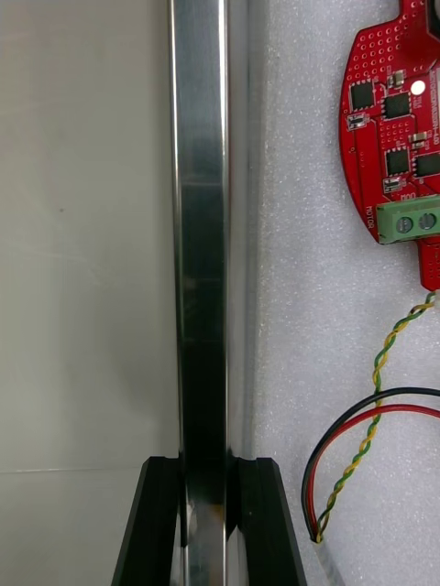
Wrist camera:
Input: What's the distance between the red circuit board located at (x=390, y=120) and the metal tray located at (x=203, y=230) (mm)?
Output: ~57 mm.
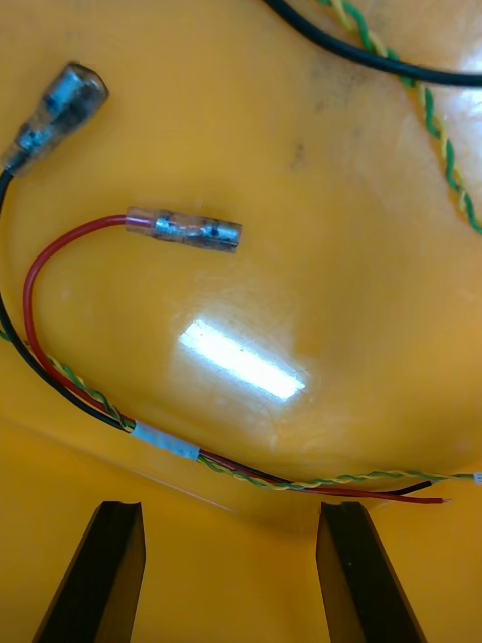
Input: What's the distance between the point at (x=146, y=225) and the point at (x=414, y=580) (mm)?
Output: ~150 mm.
